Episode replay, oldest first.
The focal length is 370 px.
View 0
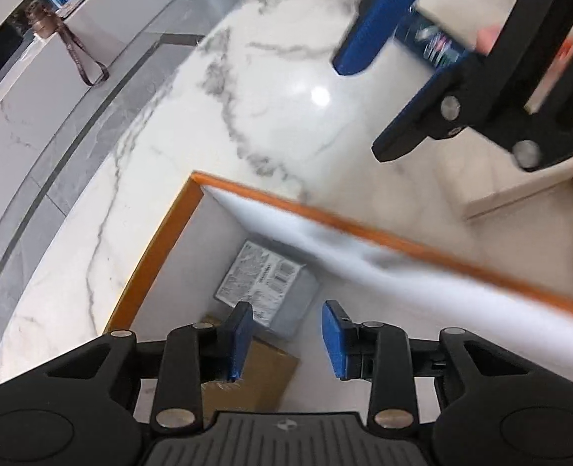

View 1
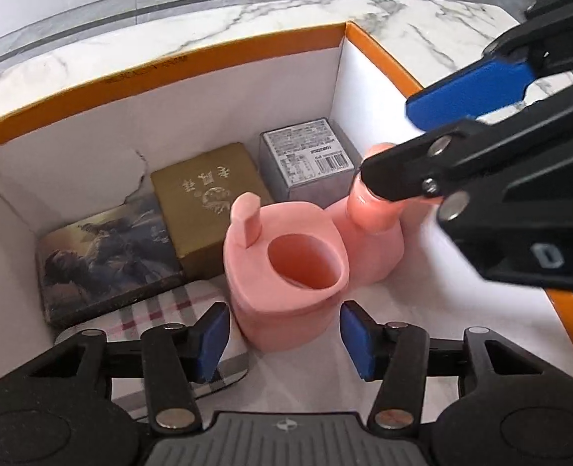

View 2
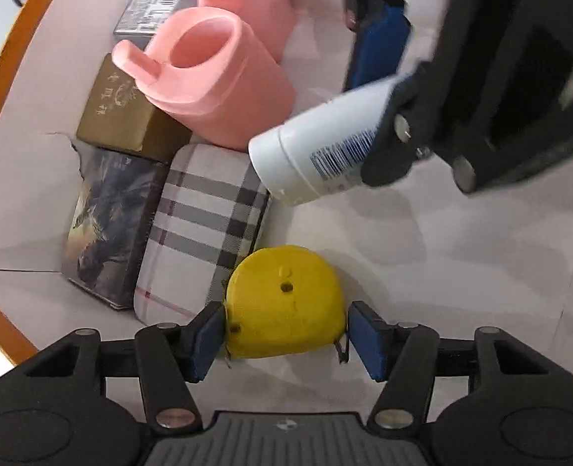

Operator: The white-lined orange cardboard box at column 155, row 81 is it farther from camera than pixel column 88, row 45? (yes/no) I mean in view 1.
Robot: no
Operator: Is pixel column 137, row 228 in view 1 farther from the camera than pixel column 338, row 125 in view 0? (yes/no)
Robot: no
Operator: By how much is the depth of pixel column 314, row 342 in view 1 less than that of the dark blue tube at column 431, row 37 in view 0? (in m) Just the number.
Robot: 0.075
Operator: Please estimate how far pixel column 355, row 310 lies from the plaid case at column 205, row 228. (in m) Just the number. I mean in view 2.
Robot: 0.086
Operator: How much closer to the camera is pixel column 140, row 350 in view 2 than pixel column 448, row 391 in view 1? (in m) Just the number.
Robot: 0.098
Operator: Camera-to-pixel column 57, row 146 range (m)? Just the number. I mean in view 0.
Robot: 1.224
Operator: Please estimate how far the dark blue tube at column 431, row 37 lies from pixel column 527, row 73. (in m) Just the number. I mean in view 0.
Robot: 0.256
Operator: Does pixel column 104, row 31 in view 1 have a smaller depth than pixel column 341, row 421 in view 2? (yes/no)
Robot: no
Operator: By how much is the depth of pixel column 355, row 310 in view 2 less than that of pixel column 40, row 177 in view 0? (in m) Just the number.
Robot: 1.059
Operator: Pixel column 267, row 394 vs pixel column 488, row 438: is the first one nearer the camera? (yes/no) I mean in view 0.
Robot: no
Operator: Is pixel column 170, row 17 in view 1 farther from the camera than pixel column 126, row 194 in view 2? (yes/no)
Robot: yes
